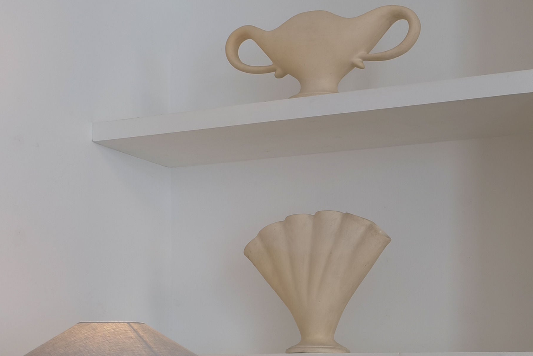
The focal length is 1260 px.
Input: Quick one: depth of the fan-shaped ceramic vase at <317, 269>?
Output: 2.13 m
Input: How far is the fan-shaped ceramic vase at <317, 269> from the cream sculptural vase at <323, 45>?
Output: 0.37 m
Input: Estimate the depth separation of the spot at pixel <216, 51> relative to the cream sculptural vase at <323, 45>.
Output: 0.33 m
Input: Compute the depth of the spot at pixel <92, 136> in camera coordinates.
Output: 2.24 m
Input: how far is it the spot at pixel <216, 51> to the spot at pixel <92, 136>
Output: 0.36 m
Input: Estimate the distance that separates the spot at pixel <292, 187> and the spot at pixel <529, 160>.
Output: 0.44 m
